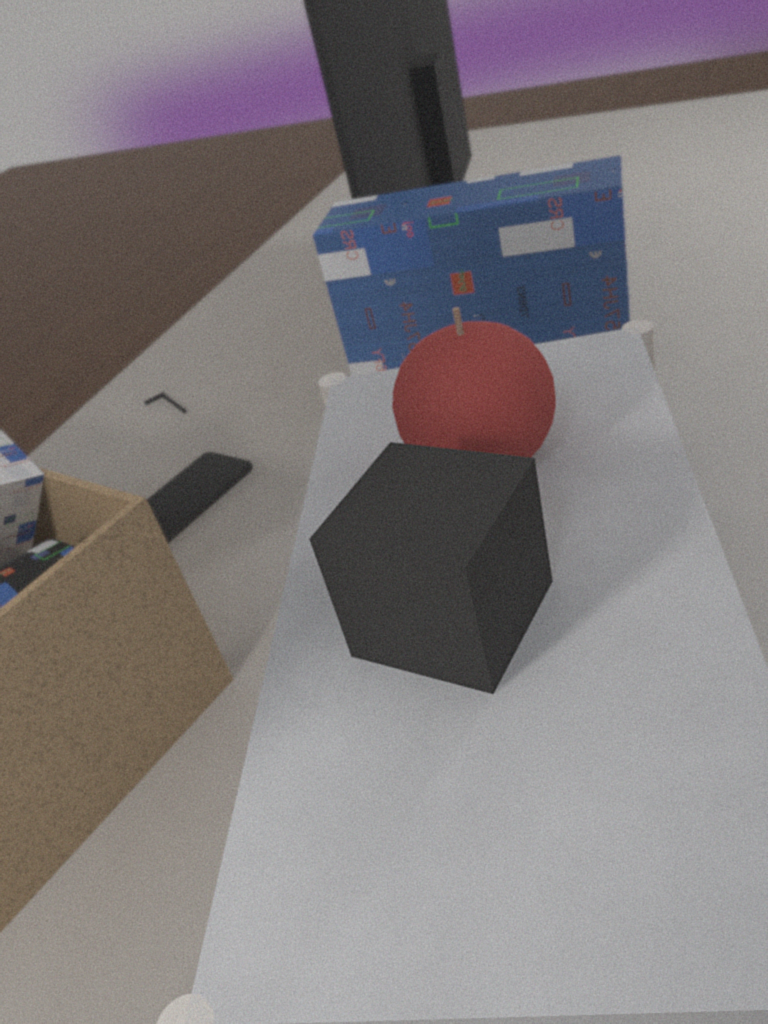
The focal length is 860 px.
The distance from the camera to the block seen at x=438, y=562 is 23.3 cm.
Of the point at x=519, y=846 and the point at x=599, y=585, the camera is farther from the point at x=599, y=585.
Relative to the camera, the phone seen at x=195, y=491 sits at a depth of 84.0 cm.
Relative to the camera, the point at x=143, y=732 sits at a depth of 57.2 cm.
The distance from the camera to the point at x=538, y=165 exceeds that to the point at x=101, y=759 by 87.5 cm.
